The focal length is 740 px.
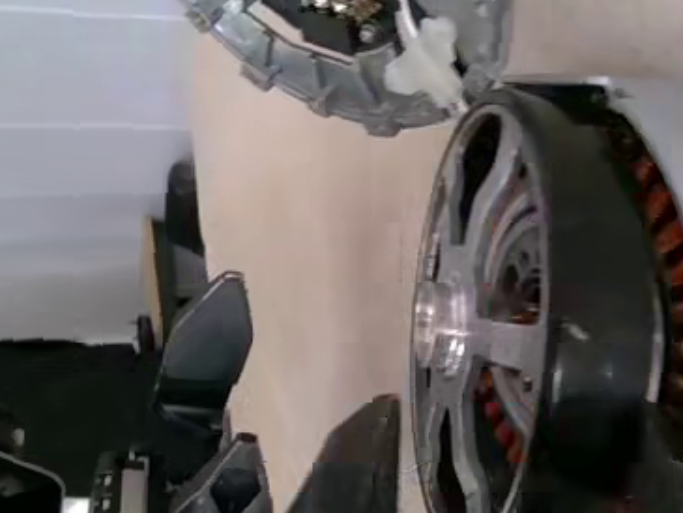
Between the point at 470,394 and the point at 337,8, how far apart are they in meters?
0.080

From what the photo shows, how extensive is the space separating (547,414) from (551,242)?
21 millimetres

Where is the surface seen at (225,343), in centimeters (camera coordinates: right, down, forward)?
(-4.2, 3.3, 27.9)

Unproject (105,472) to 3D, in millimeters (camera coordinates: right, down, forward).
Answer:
(-84, 78, 270)

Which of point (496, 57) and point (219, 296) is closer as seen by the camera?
point (496, 57)

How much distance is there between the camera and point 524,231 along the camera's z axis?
4.24 inches

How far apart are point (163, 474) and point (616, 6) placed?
0.213 metres

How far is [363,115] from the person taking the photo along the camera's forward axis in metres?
0.161

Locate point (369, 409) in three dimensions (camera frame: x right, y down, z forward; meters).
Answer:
(0.004, 0.019, 0.093)

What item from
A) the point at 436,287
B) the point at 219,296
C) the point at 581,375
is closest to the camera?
the point at 581,375

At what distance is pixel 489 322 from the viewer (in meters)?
0.115

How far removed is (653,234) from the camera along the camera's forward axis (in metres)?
0.090

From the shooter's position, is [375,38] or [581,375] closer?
[581,375]

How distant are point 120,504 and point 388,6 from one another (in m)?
0.193

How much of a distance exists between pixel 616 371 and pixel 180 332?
0.711ft

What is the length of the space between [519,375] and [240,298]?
18.0cm

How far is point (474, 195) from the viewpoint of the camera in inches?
4.81

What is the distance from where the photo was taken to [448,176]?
127 millimetres

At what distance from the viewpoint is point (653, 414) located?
0.082 metres

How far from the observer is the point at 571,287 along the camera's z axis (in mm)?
86

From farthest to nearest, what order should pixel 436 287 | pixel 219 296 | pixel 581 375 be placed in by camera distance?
pixel 219 296, pixel 436 287, pixel 581 375

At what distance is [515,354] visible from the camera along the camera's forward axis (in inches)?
4.10
